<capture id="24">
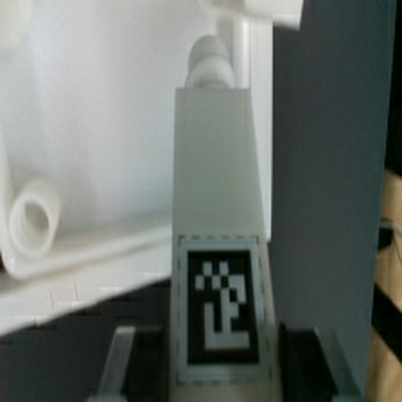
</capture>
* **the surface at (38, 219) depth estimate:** 25.7 centimetres
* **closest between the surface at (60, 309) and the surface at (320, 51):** The surface at (60, 309)
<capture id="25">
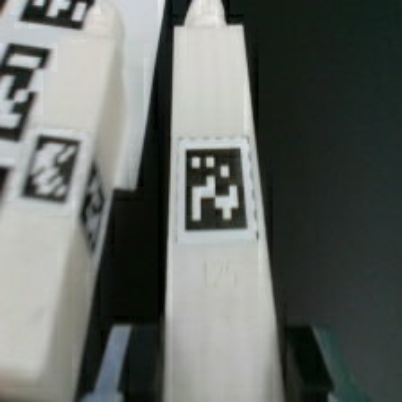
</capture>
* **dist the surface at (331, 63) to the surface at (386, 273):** 9.0 centimetres
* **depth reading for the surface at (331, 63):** 19.2 centimetres
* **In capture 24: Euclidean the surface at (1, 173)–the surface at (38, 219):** 3.7 centimetres
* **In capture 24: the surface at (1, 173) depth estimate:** 23.3 centimetres
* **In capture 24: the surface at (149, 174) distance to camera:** 27.5 centimetres
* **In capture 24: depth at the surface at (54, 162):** 25.3 centimetres
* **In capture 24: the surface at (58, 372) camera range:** 29.5 centimetres
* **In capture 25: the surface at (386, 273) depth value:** 13.8 centimetres
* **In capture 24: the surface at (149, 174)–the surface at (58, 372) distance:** 15.2 centimetres
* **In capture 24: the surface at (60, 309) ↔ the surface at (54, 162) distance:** 7.3 centimetres
